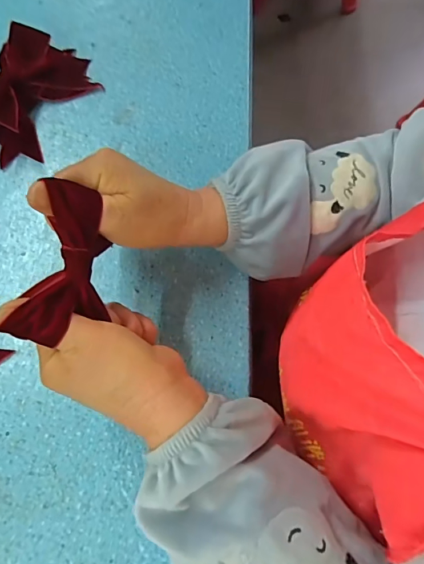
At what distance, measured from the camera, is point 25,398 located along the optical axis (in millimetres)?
322

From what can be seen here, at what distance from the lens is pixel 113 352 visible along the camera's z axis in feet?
0.773

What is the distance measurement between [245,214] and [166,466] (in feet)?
0.555

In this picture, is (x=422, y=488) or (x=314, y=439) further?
(x=314, y=439)

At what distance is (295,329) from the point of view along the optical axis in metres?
0.291

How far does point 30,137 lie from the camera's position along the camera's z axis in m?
0.379

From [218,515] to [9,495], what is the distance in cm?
16.7

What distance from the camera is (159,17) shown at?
0.432m

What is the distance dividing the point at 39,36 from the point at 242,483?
16.99 inches

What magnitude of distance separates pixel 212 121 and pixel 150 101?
0.067m

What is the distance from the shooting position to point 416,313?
235 millimetres

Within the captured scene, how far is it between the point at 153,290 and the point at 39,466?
156 mm

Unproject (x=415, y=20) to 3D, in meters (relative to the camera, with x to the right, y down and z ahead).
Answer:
(0.667, -0.862, 1.362)

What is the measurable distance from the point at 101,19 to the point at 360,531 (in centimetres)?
51.0

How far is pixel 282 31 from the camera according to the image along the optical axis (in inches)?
55.60

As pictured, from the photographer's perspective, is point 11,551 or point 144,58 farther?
point 144,58

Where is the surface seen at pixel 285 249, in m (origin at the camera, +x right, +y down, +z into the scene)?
(0.054, -0.025, 0.312)

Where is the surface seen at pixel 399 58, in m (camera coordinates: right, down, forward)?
(0.645, -0.775, 1.436)

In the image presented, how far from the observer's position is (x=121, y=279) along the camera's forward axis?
1.149 feet

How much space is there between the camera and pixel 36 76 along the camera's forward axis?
38.5 centimetres

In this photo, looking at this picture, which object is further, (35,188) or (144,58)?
(144,58)

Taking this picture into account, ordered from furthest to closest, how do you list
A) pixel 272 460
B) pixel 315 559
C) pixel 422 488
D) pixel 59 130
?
1. pixel 59 130
2. pixel 272 460
3. pixel 315 559
4. pixel 422 488

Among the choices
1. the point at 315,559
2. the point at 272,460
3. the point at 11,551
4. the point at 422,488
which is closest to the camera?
the point at 422,488
